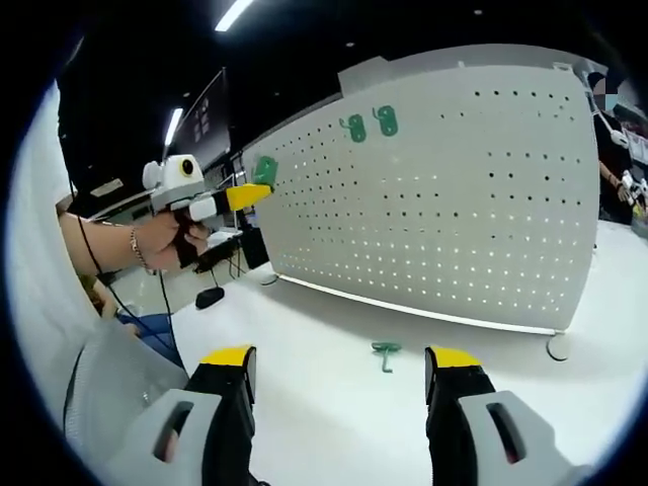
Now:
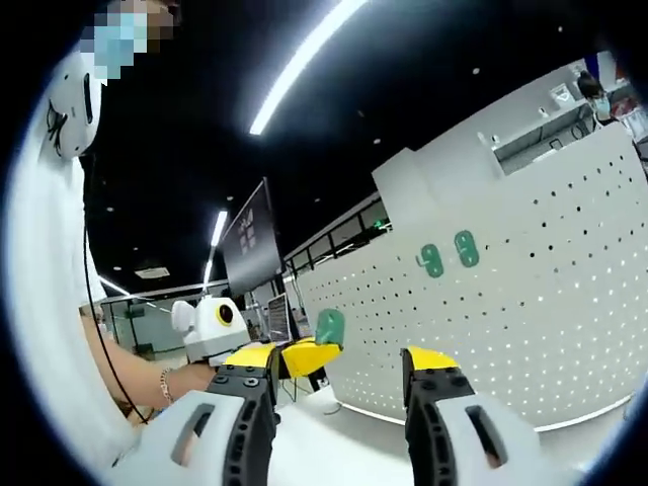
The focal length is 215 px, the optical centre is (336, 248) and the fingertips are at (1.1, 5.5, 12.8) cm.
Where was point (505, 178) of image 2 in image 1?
[430, 72]
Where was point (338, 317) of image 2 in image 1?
[272, 163]
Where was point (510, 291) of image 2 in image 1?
[425, 163]
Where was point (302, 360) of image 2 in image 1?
[240, 195]
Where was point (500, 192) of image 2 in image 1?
[423, 81]
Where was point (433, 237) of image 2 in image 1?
[360, 109]
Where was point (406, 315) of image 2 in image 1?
[332, 176]
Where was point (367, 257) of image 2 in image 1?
[303, 126]
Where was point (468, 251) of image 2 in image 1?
[388, 122]
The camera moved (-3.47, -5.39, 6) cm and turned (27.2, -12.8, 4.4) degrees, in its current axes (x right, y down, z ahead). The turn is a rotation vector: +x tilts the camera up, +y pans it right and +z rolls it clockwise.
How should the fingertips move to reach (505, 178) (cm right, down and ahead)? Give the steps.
Same point in image 1: (430, 72)
Lens distortion: too large to triangulate
Depth by eye ≈ 17.5 cm
Right of the camera ≈ 19.0 cm
Down from the camera ≈ -7.9 cm
From the fingertips = (right, down, depth) − fingertips = (19.0, -7.9, 17.5) − (1.1, 5.5, 12.8) = (17.9, -13.4, 4.7) cm
Is that point where the fingertips would close? no
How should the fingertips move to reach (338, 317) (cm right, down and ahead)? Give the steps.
Same point in image 1: (272, 163)
Lens distortion: too large to triangulate
Depth by eye ≈ 18.4 cm
Right of the camera ≈ 0.2 cm
Down from the camera ≈ 6.1 cm
From the fingertips = (right, down, depth) − fingertips = (0.2, 6.1, 18.4) − (1.1, 5.5, 12.8) = (-0.9, 0.6, 5.6) cm
Is that point where the fingertips would close? no
